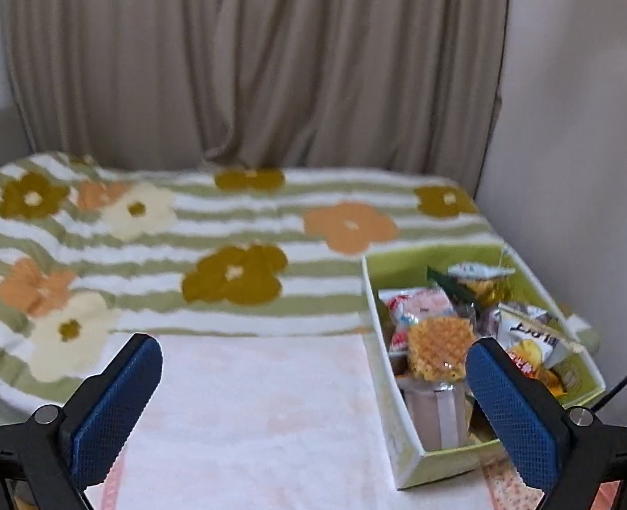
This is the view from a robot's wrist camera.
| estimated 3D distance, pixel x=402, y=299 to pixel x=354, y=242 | 61.5 centimeters. |
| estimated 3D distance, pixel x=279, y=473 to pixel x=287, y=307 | 50.6 centimeters. |
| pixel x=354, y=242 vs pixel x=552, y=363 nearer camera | Pixel x=552, y=363. |
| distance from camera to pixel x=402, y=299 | 46.4 centimeters. |
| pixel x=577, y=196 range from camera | 90.8 centimeters. |
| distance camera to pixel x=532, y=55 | 103.2 centimeters. |
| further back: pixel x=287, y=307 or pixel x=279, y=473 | Pixel x=287, y=307. |
